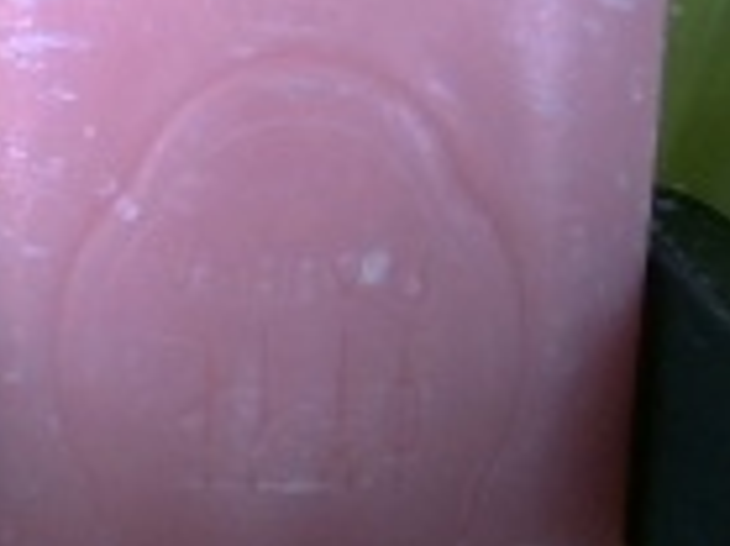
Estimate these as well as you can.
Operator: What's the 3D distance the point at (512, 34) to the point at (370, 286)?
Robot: 16 mm.
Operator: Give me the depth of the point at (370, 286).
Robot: 66 mm.
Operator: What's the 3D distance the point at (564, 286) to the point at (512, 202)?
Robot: 6 mm.
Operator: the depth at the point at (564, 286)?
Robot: 70 mm.
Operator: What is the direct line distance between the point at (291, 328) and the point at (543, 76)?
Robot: 20 mm.
